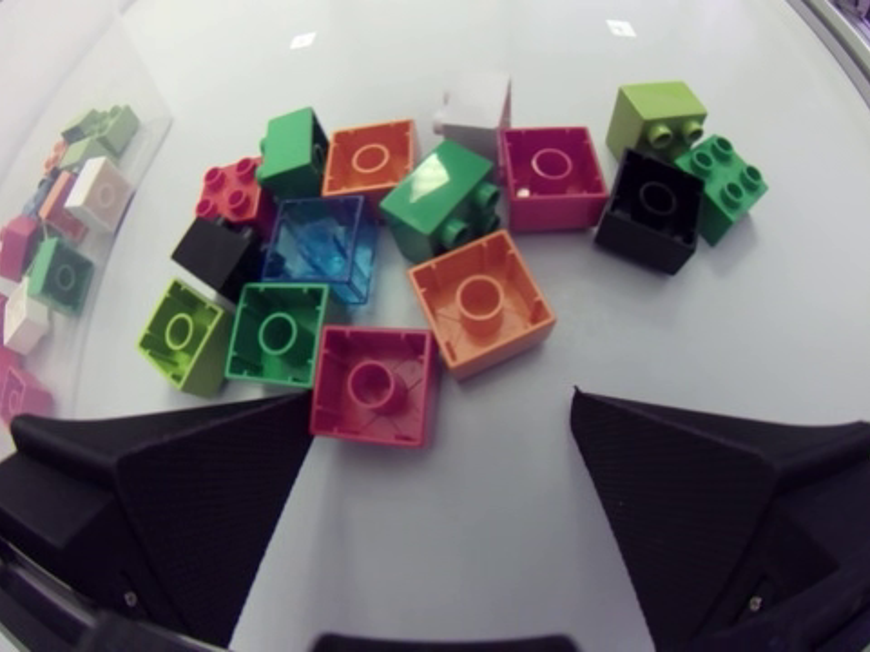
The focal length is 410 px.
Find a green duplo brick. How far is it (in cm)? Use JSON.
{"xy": [437, 209], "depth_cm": 11.4}
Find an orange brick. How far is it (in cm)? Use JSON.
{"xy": [502, 305], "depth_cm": 11.3}
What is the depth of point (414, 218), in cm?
11.4
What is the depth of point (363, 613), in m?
0.100
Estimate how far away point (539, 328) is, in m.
0.108
